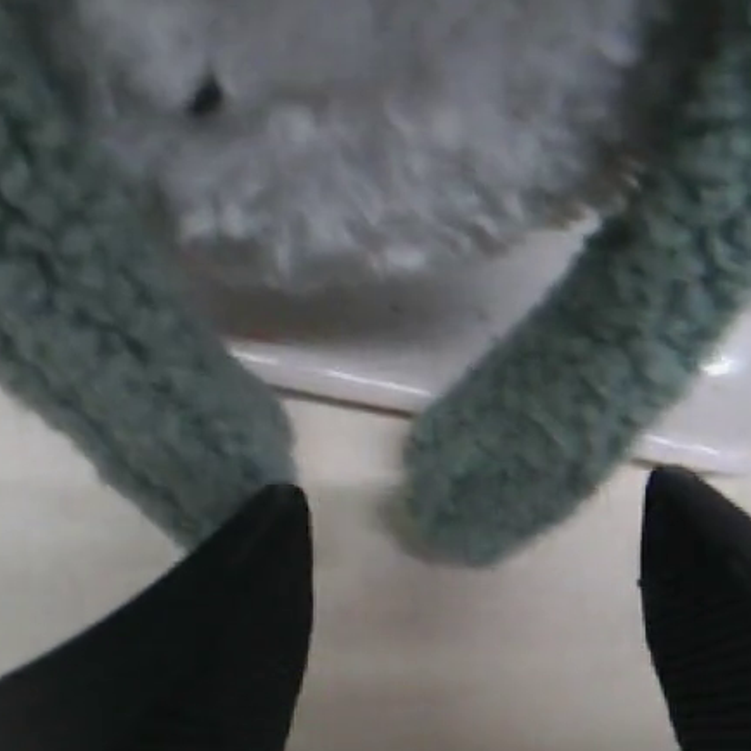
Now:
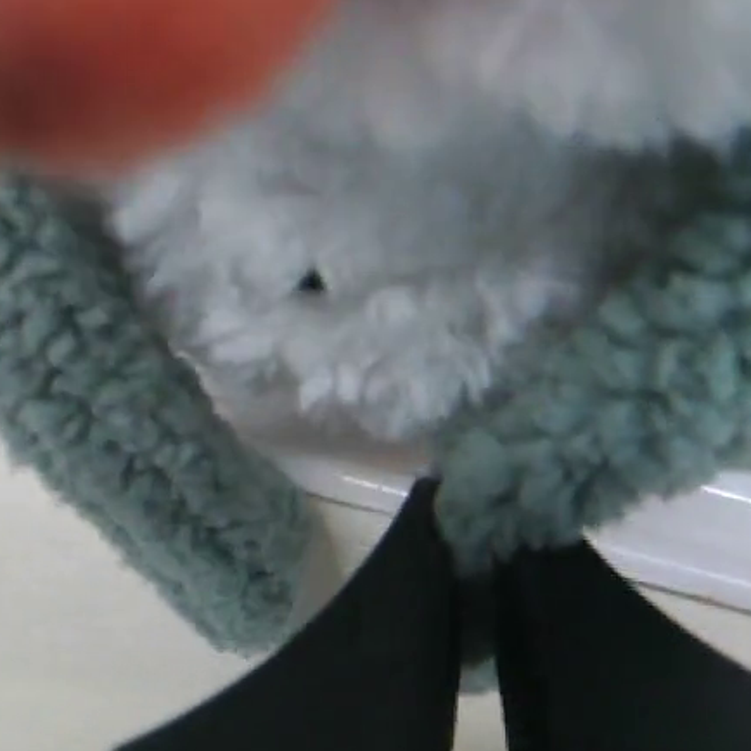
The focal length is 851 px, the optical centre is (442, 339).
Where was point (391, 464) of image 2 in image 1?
[239, 333]
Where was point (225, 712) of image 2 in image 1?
on the gripper
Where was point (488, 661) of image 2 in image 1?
moved
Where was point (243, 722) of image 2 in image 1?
on the gripper
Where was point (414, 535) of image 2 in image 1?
on the gripper
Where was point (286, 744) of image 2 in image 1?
on the gripper
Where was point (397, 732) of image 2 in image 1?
on the gripper
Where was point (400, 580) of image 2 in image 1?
on the gripper
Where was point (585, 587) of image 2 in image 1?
on the gripper
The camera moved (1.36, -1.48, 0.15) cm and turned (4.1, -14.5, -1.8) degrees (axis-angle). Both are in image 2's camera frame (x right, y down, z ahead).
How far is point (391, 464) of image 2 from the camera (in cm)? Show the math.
In image 1: (239, 333)
Lens distortion: small
Corrected for the turn = (239, 333) rotated by (-4.1, 14.5, 1.8) degrees = (457, 391)
Disparity in y = 391 - 464 = -73 px
Pixels from centre = 391 - 339 = 52 px
Depth = (focal length * move down - pixels from centre * move ahead) / disparity = (851 * (-1.48) - 52 * 0.15) / (-73) = (-1259.48 - 7.8) / (-73) = -1267.28 / (-73) = 17.4 cm
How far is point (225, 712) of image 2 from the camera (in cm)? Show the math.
In image 1: it moves with the camera, so can't triangulate
Depth ~ 6.2 cm
